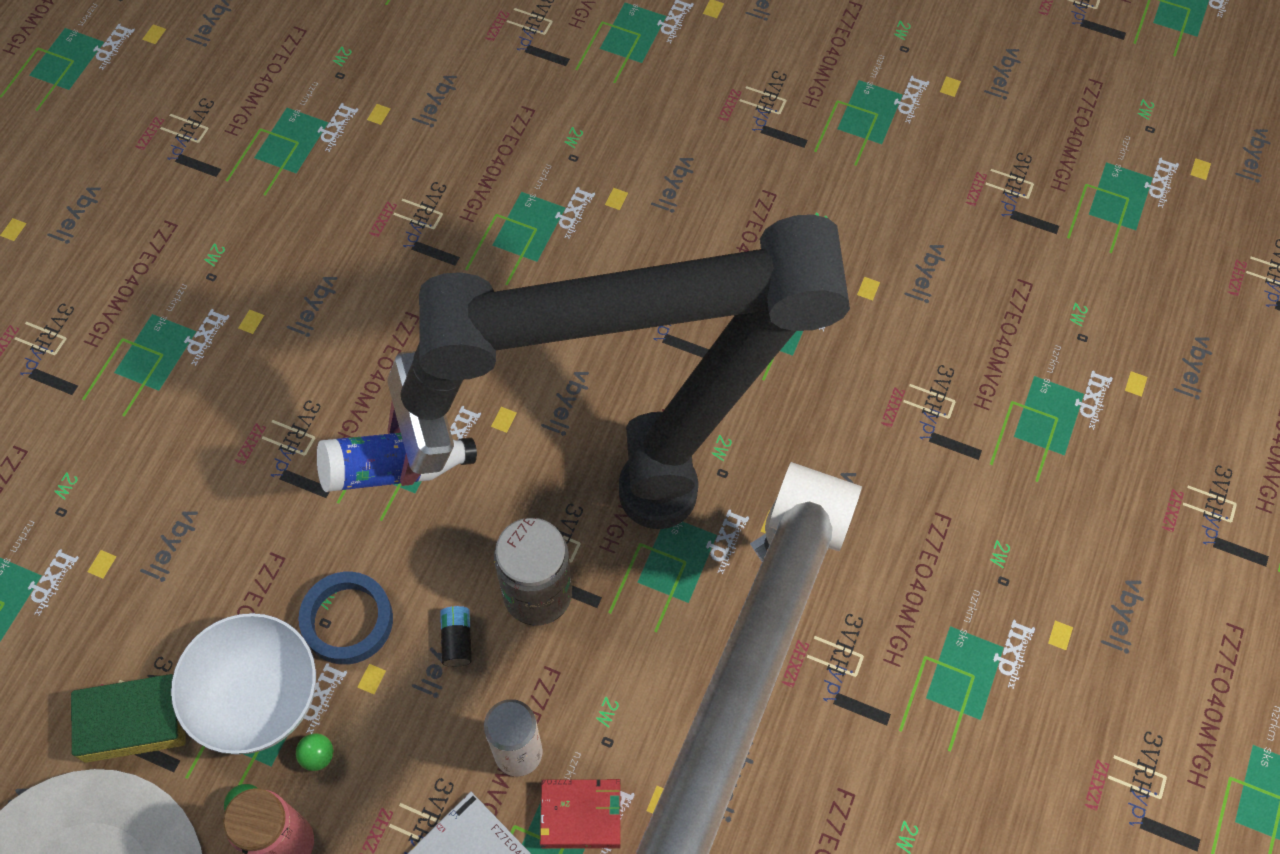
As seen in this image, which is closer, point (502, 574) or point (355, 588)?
point (502, 574)

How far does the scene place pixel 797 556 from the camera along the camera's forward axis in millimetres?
1233

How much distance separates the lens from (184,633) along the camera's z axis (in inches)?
63.79

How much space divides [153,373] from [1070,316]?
1.153 metres

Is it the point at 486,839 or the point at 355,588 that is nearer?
the point at 486,839

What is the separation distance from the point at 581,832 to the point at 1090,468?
746mm

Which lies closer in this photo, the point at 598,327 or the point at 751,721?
the point at 751,721

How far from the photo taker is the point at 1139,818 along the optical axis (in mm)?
1543

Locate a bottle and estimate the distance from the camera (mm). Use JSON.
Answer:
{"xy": [376, 461], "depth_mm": 1515}

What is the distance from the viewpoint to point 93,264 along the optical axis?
1.828 metres

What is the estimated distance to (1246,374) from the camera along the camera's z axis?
5.830ft

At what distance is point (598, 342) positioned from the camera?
5.863ft

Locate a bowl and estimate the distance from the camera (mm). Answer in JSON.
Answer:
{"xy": [244, 684], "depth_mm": 1592}

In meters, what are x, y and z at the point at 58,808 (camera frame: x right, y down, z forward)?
(-0.623, 0.409, 1.525)

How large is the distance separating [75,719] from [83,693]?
0.029m

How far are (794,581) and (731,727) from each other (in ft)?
0.550

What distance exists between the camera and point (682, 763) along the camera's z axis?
3.517 feet

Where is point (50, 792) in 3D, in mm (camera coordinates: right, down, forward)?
(-633, 393, 1530)

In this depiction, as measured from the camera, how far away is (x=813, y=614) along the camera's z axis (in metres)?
1.638
